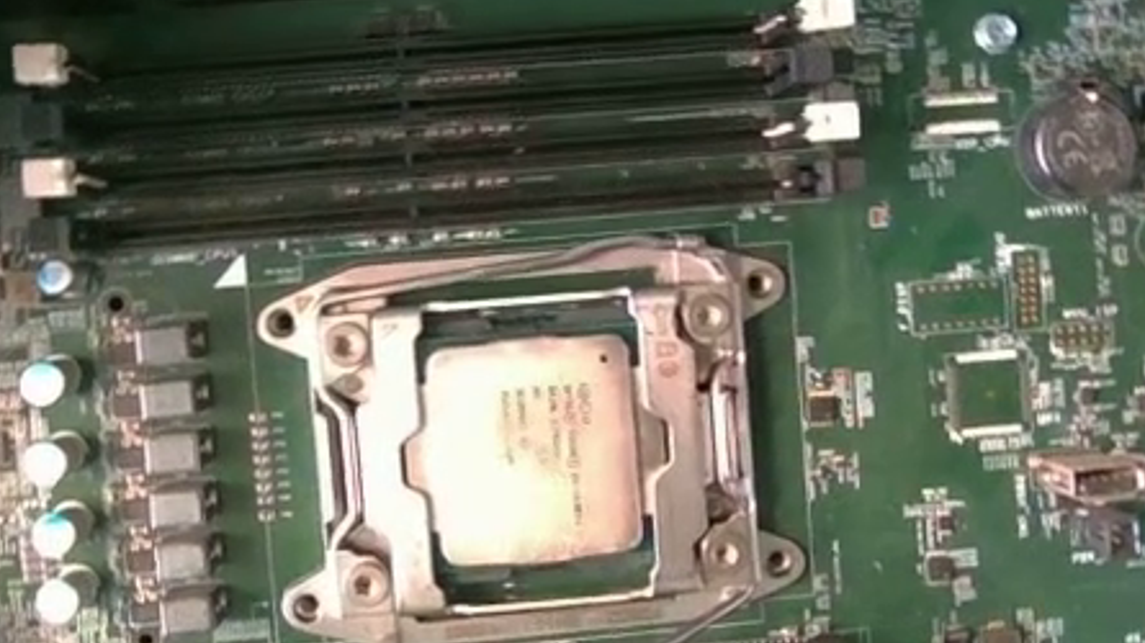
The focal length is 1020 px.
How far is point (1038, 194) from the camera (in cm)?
20.5
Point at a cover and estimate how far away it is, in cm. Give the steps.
Location: (698, 430)
Endpoints: (318, 460), (749, 434)
Apparent size = √((749 - 318)² + (460 - 434)²) = 432 px
True size ≈ 8.3 cm
Depth = focal length × true size / apparent size = 1020 × 8.3 / 432 = 19.6 cm
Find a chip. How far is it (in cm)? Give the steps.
Location: (531, 451)
Endpoints: (408, 462), (636, 441)
Apparent size = √((636 - 408)² + (462 - 441)²) = 229 px
True size ≈ 4.4 cm
Depth = focal length × true size / apparent size = 1020 × 4.4 / 229 = 19.6 cm
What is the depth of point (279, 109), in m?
0.20
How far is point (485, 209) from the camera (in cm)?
19.6
